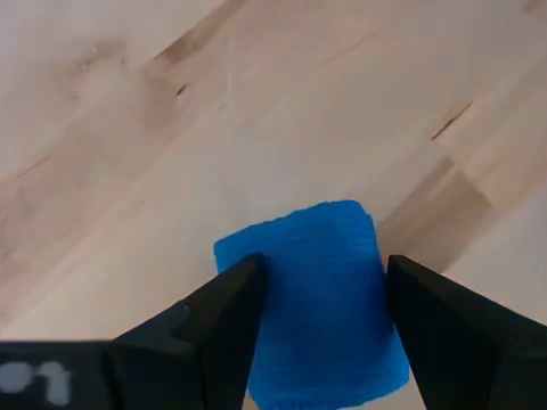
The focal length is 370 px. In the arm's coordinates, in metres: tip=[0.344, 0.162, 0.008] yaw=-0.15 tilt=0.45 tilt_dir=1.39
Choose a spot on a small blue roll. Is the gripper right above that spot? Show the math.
Small blue roll: at (313, 297)
Spot straight below the gripper: (327, 272)
Gap right in the picture ≈ -0.004 m
Gap up in the picture ≈ -0.007 m
Picture right, in the arm's axes = (cos(yaw), sin(yaw)) = (cos(-0.15), sin(-0.15)) = (0.989, -0.149)
Picture up, in the arm's axes = (-sin(yaw), cos(yaw)) = (0.149, 0.989)
Move = gap right × picture right + gap up × picture up = -0.004 × (0.989, -0.149) + (-0.007) × (0.149, 0.989) = (-0.005, -0.006) m
Goal = tip + move = (0.344, 0.162) + (-0.005, -0.006) = (0.339, 0.156) m
Length of the move = √((-0.005)² + (-0.006)²) = 0.008 m
Lined up (within 0.02 m)? 0.008 < 0.02, so yes
